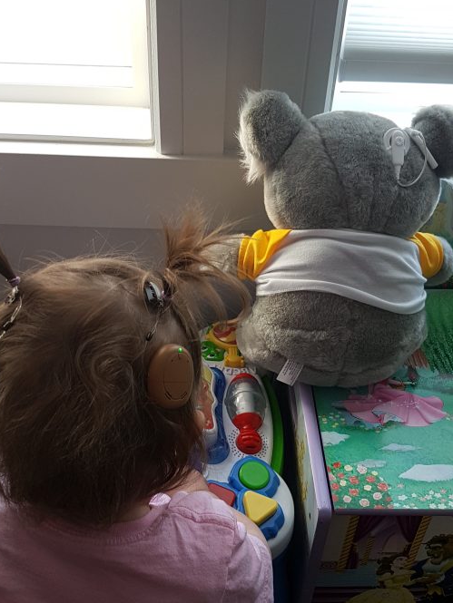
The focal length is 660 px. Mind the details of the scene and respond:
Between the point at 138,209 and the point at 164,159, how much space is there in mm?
82

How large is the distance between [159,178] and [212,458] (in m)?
0.37

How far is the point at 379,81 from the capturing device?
0.90m

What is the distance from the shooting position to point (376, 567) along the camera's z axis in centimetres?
78

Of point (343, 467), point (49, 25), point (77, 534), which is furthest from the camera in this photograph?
point (49, 25)

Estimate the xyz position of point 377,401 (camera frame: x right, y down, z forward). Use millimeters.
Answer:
(190, 126, 824)

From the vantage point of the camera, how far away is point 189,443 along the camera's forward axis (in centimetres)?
53

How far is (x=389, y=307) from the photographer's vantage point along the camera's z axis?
78 cm

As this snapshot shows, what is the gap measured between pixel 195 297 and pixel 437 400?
0.35 metres

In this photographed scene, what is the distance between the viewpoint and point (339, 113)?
2.57ft

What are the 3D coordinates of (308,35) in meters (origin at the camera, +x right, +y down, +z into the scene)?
(0.09, -0.30, 0.79)

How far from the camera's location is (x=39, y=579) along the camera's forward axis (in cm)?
53

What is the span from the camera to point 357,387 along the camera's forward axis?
84cm

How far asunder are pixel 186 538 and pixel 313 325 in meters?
0.31

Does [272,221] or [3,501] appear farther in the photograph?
[272,221]

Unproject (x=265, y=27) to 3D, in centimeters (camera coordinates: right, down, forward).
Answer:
(5, -31, 78)

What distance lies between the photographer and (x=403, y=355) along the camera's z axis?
0.83 meters

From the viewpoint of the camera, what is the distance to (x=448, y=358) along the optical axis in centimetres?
88

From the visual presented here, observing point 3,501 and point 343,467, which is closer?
point 3,501

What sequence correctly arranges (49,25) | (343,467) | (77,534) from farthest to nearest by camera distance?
(49,25)
(343,467)
(77,534)

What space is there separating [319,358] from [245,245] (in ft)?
0.54

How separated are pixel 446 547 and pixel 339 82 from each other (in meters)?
0.61
